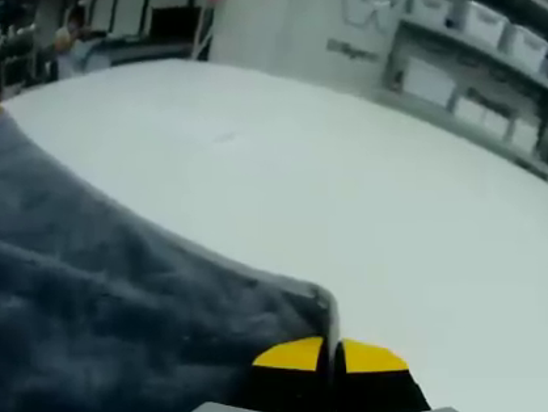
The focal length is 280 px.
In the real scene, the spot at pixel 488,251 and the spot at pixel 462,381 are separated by 6 in, point to point.
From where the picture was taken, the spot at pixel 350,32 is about 91 in away.
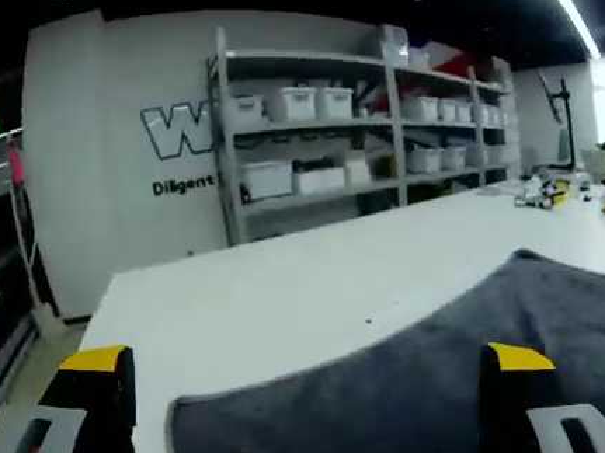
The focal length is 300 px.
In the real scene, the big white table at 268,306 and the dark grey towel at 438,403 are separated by 14 in, point to point.
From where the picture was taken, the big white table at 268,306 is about 21 in away.
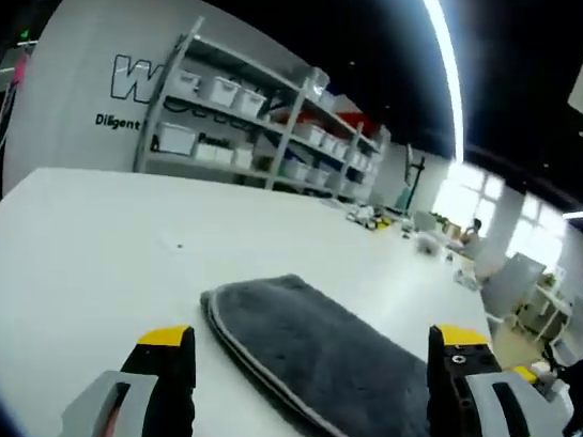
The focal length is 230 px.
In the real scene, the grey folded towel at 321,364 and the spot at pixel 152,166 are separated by 105 in, point to point.
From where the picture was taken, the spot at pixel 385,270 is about 24 in away.
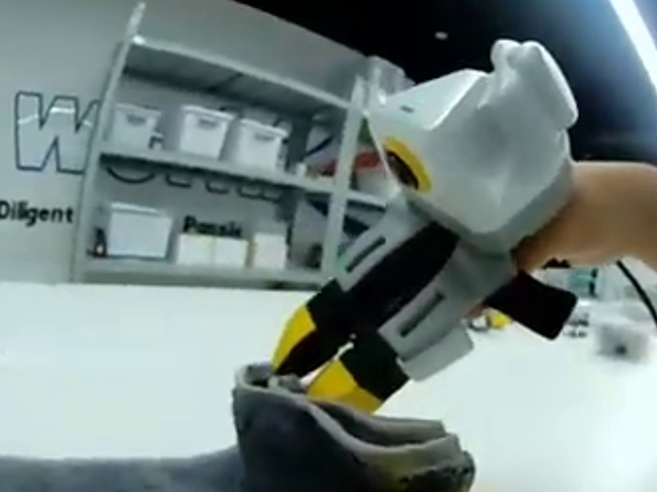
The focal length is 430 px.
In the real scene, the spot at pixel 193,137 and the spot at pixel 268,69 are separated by 48 in, point to point.
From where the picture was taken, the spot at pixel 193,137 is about 82 in away.
